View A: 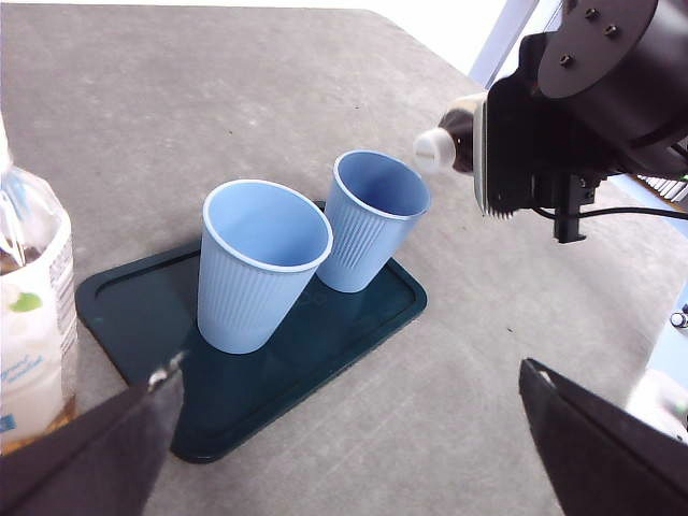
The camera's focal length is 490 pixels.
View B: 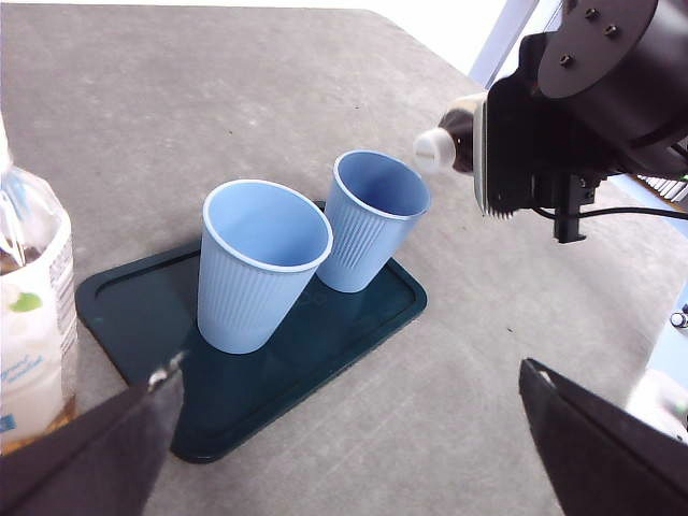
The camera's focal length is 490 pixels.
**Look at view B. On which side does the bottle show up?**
left

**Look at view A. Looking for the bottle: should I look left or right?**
left

